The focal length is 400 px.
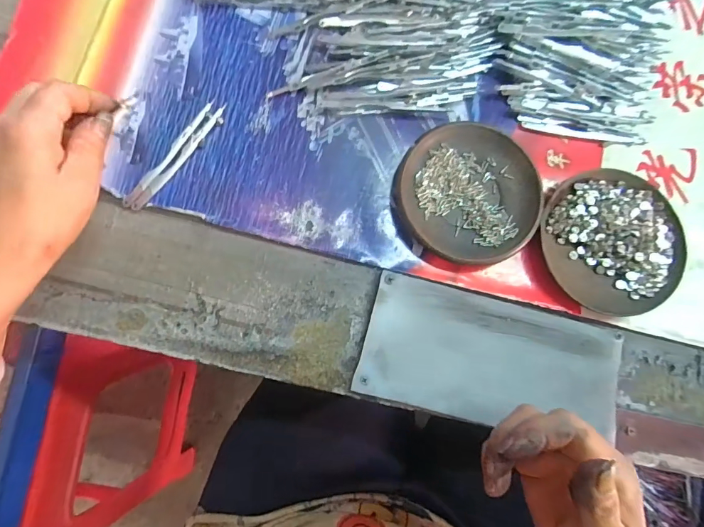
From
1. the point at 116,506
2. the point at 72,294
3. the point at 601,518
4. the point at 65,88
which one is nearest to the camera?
the point at 601,518

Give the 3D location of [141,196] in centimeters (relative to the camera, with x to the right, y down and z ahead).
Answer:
(-16.4, -5.2, 31.0)

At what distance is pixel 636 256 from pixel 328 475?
38.2cm

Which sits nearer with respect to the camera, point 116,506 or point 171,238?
point 171,238

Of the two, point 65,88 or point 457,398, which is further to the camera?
point 457,398

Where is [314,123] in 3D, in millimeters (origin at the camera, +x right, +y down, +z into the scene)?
(-31, -116, 333)

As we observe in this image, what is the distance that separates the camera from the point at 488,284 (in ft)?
1.050

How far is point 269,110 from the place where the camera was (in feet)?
1.087

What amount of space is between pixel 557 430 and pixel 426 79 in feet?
0.897

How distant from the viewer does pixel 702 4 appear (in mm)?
378

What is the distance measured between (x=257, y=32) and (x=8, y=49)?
20.2 cm

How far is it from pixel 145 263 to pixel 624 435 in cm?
39.3

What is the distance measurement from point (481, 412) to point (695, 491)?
40.64 inches

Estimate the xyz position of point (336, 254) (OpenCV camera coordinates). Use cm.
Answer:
(-1.2, -0.7, 31.4)

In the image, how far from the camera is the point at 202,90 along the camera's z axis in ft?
1.079

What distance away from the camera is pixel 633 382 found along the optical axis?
322mm

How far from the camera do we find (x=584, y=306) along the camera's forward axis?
31.1cm

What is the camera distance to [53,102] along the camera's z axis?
242 millimetres

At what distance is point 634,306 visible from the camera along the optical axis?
317mm

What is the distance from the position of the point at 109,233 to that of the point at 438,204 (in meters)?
0.260

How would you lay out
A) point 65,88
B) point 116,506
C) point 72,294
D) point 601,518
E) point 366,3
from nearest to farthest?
point 601,518 → point 65,88 → point 72,294 → point 366,3 → point 116,506

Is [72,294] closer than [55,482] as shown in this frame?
Yes

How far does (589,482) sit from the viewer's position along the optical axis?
0.199 m
